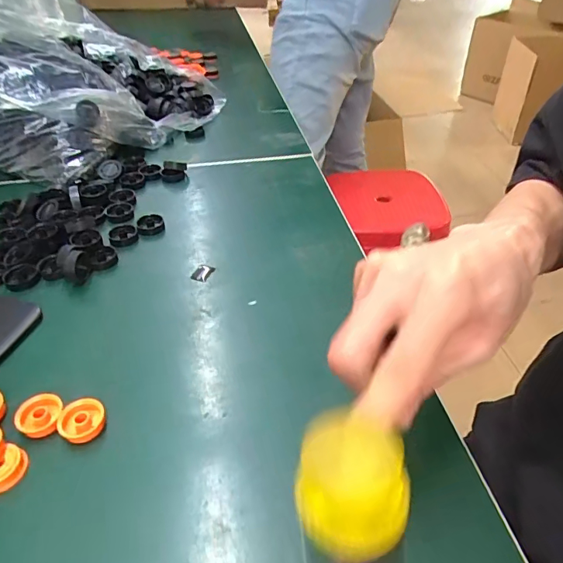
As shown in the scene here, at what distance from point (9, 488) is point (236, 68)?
723mm

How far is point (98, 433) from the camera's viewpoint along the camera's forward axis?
0.272 m

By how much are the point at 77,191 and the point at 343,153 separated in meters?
0.843

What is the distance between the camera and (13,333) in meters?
0.325

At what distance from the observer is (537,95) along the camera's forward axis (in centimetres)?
203.9

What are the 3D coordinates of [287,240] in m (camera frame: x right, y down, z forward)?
(0.005, -0.037, 0.415)

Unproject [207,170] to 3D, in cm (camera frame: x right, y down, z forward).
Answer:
(-8.6, -12.9, 53.4)

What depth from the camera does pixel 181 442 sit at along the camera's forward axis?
27.1cm

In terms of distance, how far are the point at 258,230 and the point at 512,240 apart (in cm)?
22.6

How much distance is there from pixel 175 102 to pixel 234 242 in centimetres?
30.2

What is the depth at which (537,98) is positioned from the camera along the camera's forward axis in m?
2.053

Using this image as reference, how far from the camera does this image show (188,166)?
52.6 cm

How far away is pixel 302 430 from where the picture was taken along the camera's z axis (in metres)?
0.276

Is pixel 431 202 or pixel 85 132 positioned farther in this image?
pixel 431 202

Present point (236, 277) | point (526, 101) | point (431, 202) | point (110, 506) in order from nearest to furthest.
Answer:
point (110, 506) → point (236, 277) → point (431, 202) → point (526, 101)

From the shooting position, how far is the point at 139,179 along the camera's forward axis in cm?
50.1

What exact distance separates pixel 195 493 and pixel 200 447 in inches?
1.04

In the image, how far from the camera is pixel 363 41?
88.1cm

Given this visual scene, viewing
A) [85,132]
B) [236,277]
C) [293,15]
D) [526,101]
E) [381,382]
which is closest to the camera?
[381,382]

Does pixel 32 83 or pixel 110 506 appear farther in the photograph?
pixel 32 83

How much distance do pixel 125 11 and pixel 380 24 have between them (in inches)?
22.36

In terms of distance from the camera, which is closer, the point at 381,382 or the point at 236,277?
the point at 381,382

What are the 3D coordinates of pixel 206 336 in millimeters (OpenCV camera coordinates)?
(-54, 40, 334)
